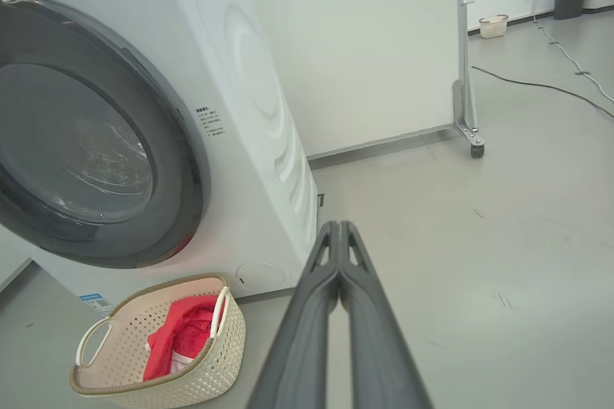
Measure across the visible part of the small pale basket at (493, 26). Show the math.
Actual size ≈ 20.1 cm
Endpoints: (479, 29), (506, 24)
Apparent size = √((506 − 479)² + (29 − 24)²) = 27 px
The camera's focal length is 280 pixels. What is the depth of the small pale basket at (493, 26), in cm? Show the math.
Distance = focal length × actual size / apparent size = 280 × 20.1 / 27 = 208.4 cm
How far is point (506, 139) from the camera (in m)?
0.918
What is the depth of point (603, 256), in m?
0.507
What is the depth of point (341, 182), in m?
1.012
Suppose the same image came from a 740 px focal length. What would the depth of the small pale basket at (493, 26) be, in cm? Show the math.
Distance = focal length × actual size / apparent size = 740 × 20.1 / 27 = 550.9 cm
